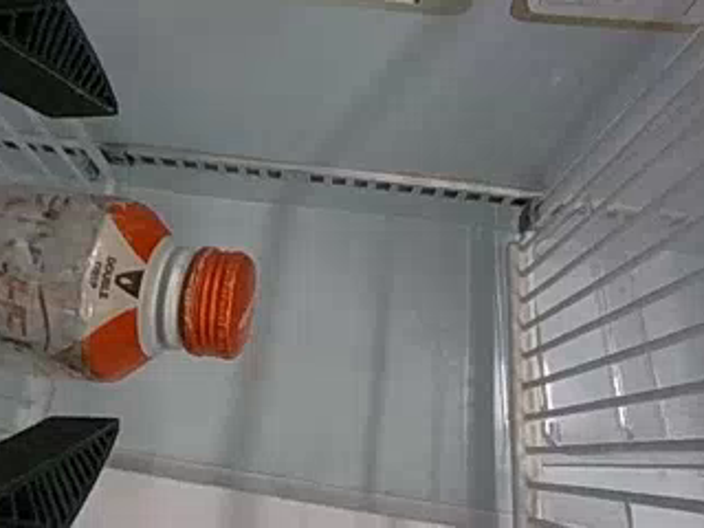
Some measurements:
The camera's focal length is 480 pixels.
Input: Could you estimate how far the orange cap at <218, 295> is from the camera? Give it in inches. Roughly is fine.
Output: The camera is 6 in from the orange cap at <218, 295>.
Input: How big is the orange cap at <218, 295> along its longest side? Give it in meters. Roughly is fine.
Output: It's about 0.03 m long.
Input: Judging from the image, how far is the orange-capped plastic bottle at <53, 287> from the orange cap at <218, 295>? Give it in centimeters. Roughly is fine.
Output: About 5 cm apart.
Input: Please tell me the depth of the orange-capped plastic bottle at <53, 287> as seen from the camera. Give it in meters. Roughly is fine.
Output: About 0.14 m.
